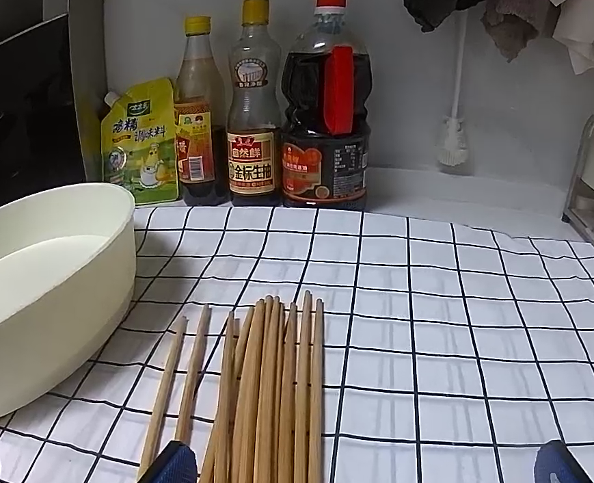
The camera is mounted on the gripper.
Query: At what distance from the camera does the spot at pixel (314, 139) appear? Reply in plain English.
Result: The depth at the spot at pixel (314, 139) is 44.9cm.
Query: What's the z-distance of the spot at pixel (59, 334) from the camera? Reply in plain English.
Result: The depth of the spot at pixel (59, 334) is 24.3cm.
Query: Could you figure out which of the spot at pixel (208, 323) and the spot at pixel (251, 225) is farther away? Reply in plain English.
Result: Measured from the camera, the farther of the spot at pixel (208, 323) and the spot at pixel (251, 225) is the spot at pixel (251, 225).
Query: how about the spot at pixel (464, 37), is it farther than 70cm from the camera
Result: no
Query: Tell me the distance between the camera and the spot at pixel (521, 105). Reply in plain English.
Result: The depth at the spot at pixel (521, 105) is 48.0cm.
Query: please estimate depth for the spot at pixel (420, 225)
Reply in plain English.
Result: Relative to the camera, the spot at pixel (420, 225) sits at a depth of 42.6cm.
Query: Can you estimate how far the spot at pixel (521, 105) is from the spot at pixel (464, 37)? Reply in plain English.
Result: The spot at pixel (464, 37) and the spot at pixel (521, 105) are 11.7cm apart.
